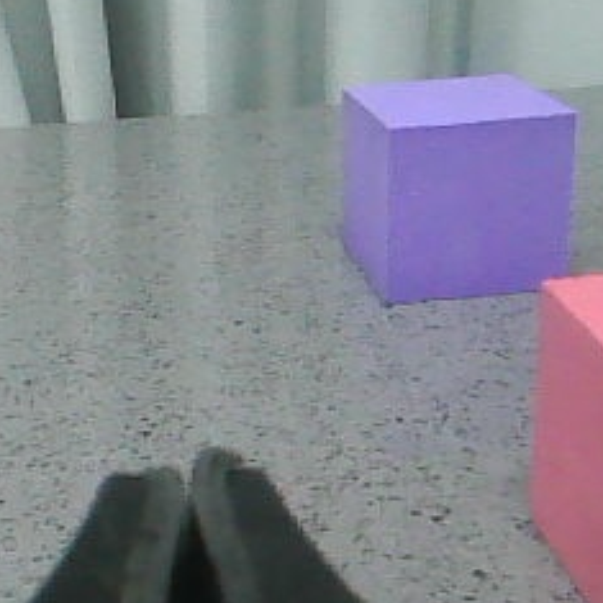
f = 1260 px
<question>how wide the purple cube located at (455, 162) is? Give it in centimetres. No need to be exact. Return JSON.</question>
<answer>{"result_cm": 8}</answer>
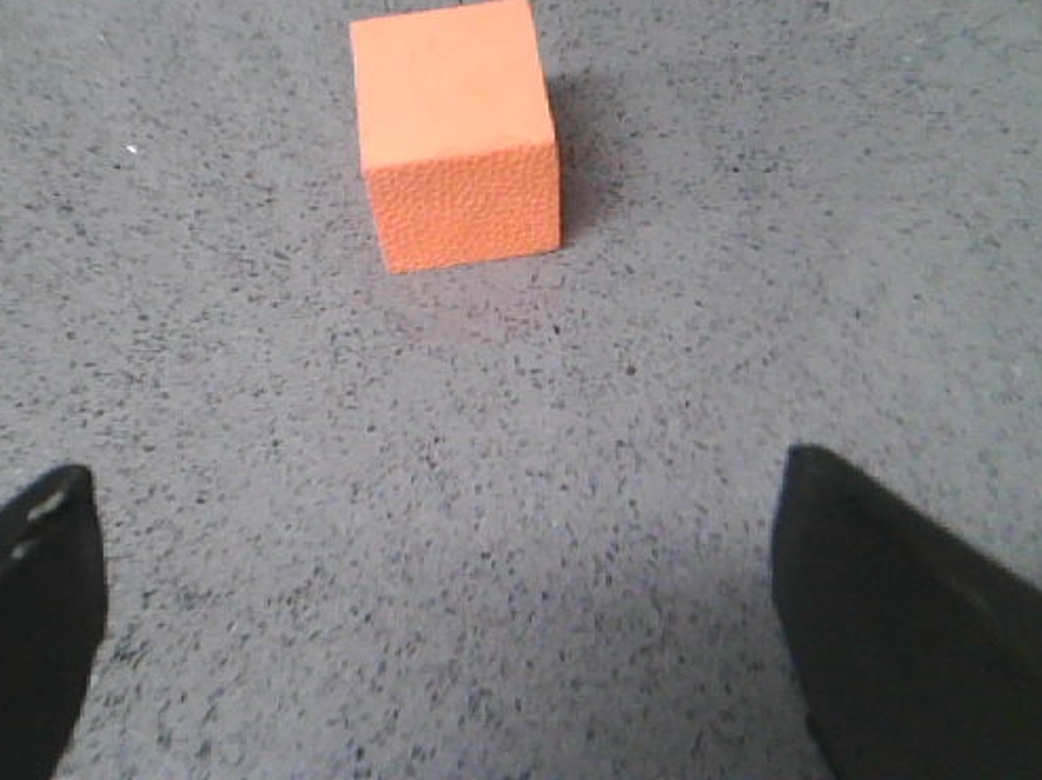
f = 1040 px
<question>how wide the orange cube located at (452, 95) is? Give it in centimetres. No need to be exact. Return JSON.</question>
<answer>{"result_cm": 6}</answer>
